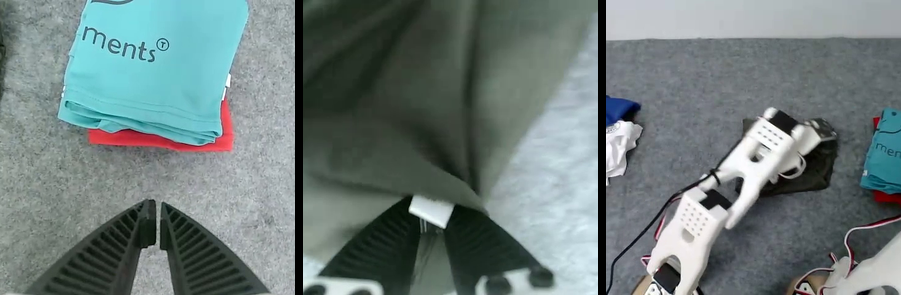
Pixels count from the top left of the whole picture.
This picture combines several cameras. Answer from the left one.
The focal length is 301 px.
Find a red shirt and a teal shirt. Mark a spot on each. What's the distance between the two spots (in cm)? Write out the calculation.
Red shirt: at (124, 138), depth ≈ 27.3 cm
Teal shirt: at (158, 60), depth ≈ 27.3 cm
Gap across the image ≈ 7.7 cm
Depth gap = 27.3 - 27.3 = 0.0 cm
Total distance = √(gap across the image² + depth gap²) = √(7.7² + 0.0²) = 7.7 cm
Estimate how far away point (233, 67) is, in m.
0.345
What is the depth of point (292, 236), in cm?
36.5
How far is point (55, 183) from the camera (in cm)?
28.0
